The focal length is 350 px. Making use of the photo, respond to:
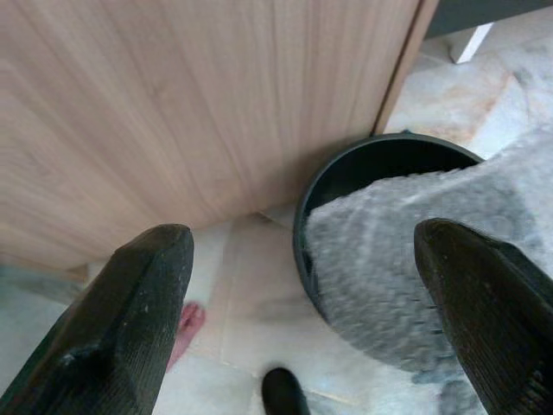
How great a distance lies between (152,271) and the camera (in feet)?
0.231

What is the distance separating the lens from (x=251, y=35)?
0.894ft

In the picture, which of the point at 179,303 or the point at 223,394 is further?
the point at 223,394

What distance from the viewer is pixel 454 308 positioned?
0.080 metres

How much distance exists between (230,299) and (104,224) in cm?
25.8

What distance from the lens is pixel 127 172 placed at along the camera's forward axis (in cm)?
38.5

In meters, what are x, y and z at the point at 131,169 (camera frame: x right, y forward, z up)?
(-0.162, 0.384, 0.038)

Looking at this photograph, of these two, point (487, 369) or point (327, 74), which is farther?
point (327, 74)

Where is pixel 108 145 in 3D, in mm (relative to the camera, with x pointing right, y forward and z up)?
(-163, 334, 56)

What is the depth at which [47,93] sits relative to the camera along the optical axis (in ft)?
0.848

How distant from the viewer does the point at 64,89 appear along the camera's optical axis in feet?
0.854

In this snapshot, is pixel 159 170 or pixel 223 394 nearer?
pixel 159 170

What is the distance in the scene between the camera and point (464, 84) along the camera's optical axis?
811 mm

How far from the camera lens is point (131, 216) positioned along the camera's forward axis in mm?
484

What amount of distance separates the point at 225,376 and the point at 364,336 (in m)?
0.337

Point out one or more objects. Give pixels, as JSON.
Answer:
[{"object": "black bin", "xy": [362, 163]}]

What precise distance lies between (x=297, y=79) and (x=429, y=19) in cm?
13.0

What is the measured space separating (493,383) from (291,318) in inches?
22.70
